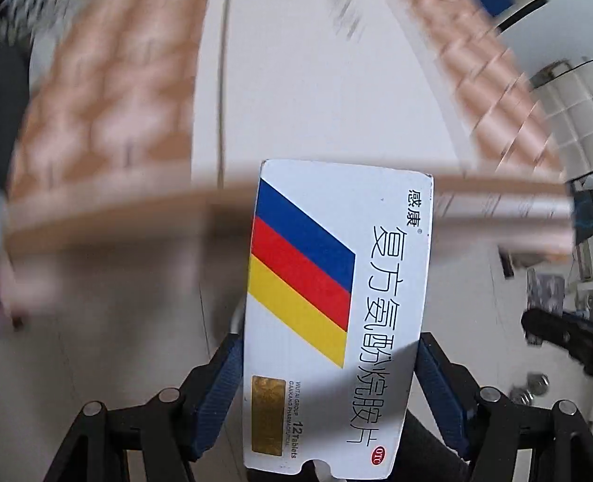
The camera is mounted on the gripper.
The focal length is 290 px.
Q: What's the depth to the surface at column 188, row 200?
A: around 22.5cm
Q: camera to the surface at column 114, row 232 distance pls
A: around 21.4cm
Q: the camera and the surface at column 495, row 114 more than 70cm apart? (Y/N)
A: N
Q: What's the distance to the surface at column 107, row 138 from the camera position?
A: around 22.0cm
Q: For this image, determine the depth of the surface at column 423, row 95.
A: around 29.1cm
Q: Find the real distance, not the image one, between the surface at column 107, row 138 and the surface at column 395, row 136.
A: around 28.5cm
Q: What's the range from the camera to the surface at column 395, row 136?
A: around 26.9cm
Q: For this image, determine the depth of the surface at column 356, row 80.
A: around 27.7cm
